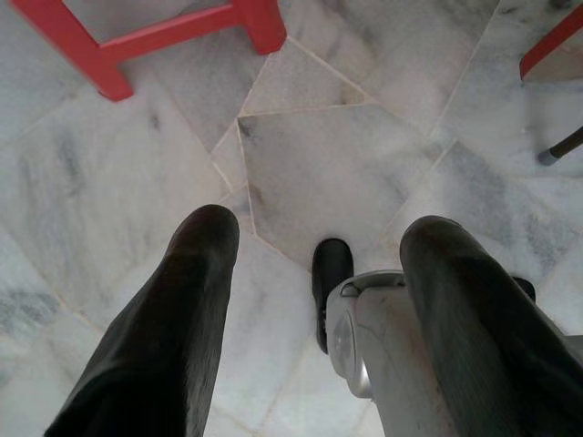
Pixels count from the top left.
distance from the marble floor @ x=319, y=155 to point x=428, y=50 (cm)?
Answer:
26.7 centimetres
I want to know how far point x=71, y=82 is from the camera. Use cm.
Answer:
66.0 centimetres
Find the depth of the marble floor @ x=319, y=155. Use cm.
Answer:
64.8 centimetres
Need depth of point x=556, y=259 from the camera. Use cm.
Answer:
63.6 centimetres
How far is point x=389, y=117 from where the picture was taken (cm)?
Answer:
64.5 centimetres
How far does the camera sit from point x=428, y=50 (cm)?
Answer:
64.3 centimetres
